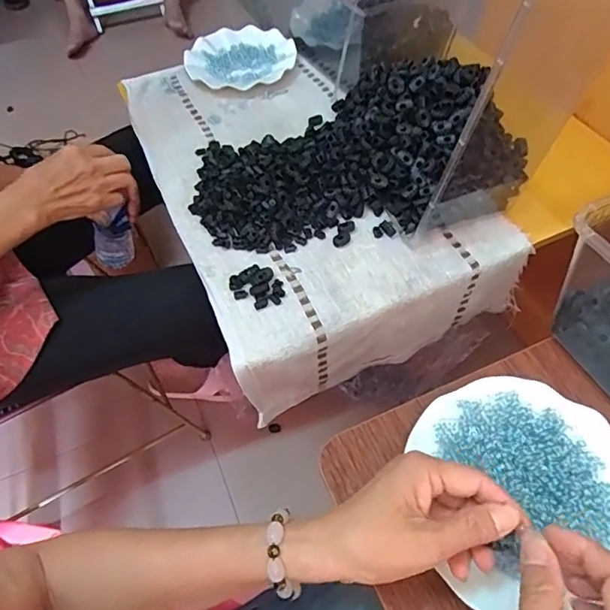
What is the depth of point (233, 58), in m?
0.834
